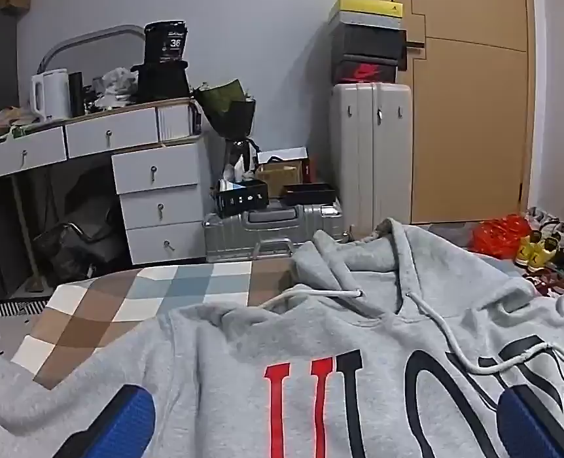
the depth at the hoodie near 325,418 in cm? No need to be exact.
29 centimeters.
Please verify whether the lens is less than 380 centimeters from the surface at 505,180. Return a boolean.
True
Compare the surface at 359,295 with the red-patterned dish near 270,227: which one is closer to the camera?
No red-patterned dish in view, so I can't say.
